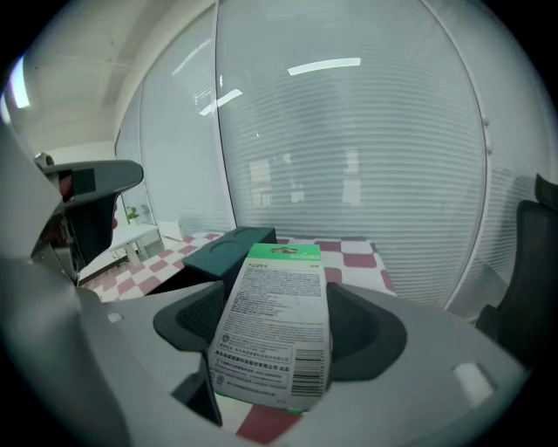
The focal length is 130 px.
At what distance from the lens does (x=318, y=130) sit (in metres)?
0.35

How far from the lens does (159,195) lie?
79.4cm

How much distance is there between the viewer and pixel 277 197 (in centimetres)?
46.9

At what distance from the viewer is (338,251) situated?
34.0 cm

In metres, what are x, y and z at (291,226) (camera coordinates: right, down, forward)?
(0.044, 0.021, 0.482)

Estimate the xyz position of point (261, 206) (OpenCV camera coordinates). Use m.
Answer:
(-0.072, -0.056, 0.504)

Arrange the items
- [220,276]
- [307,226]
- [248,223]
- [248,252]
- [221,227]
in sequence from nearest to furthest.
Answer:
[220,276], [248,252], [307,226], [248,223], [221,227]

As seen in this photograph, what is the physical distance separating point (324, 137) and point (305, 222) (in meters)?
0.28

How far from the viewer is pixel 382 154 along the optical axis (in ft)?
0.99

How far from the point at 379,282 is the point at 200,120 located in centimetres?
85.7

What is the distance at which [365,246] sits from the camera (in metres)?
0.34

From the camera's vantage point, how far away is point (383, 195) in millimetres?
338

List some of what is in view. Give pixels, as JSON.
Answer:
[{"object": "bandage box", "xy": [276, 323]}]

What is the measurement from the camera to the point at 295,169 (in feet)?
1.36

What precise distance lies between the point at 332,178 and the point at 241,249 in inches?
12.98

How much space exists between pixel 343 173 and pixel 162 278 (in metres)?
0.62

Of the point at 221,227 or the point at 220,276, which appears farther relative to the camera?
the point at 221,227

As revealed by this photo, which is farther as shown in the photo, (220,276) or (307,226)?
(307,226)
